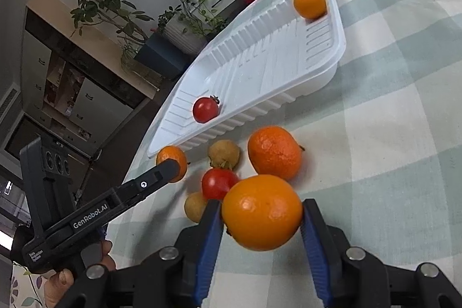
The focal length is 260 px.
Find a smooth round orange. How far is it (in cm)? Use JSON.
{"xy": [262, 213], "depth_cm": 9.7}
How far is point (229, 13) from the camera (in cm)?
187.0
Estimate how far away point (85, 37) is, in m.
2.111
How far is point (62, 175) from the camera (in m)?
0.191
